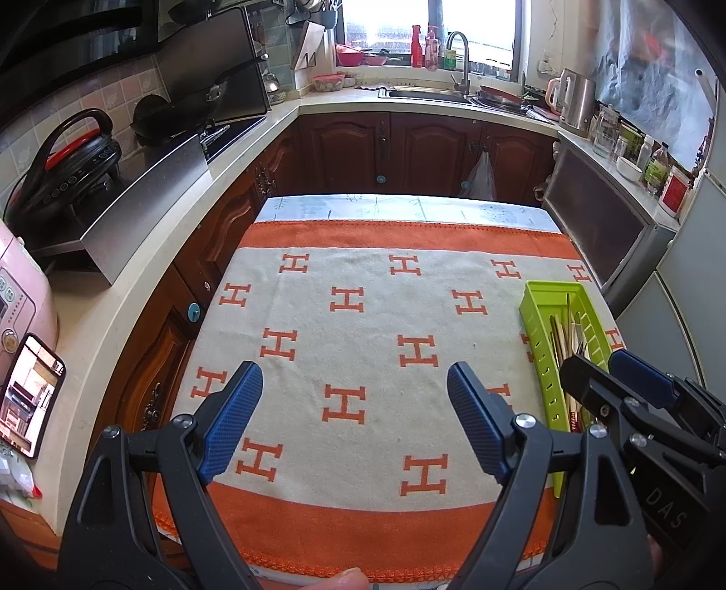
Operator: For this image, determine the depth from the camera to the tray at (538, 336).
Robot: Depth: 29.6 cm.
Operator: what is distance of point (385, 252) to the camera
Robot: Its depth is about 44.9 cm.
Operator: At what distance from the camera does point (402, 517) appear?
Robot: About 19.9 cm from the camera.
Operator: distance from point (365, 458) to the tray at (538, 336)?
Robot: I'd say 25.5 cm.
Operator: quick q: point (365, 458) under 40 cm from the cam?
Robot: Yes
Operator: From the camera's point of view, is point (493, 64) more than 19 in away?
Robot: Yes
